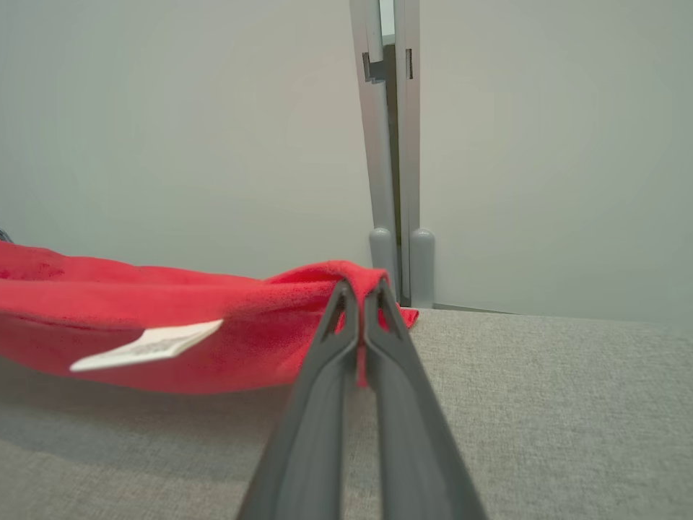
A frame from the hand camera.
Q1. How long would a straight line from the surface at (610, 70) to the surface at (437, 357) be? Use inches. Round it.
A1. They're about 14 inches apart.

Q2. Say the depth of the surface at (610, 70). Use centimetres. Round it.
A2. I'd say 35 centimetres.

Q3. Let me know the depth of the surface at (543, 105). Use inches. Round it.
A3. Somewhere near 15 inches.

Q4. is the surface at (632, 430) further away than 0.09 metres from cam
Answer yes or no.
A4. yes

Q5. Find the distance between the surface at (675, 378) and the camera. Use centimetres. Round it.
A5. I'd say 20 centimetres.

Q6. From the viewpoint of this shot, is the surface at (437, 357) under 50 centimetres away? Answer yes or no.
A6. yes

